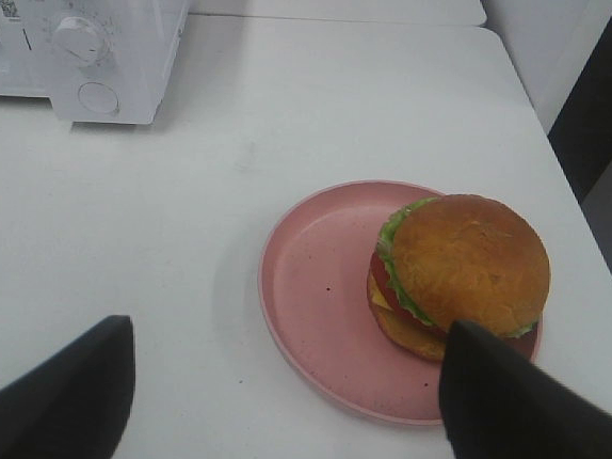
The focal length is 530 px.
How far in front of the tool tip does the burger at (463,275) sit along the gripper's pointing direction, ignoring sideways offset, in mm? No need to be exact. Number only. 186
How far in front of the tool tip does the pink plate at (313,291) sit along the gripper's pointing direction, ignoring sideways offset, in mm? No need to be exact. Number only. 263
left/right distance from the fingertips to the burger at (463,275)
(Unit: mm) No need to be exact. right by 107
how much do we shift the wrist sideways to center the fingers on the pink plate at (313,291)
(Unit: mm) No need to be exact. right by 22
